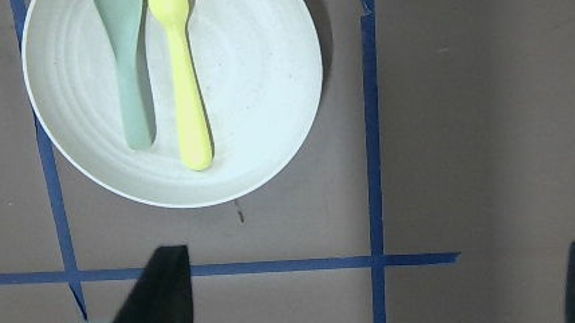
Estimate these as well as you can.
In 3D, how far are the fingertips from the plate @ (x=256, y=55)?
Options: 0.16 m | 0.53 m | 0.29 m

0.29 m

